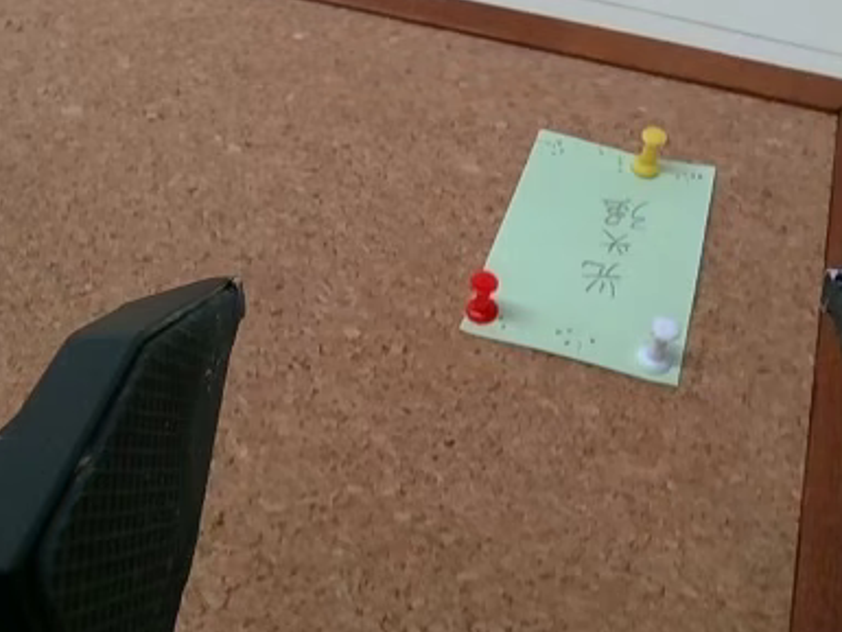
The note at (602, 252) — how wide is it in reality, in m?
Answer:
0.051 m
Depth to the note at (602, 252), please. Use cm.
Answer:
21.6 cm
